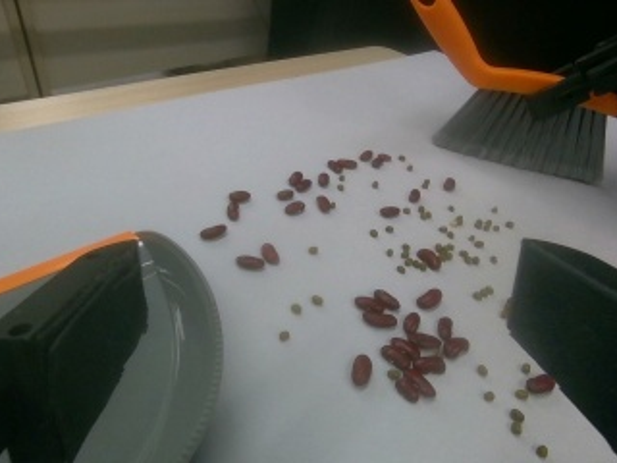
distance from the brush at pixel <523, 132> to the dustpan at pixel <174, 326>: 15.2 inches
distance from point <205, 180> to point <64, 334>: 9.6 inches
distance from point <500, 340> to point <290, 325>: 4.4 inches
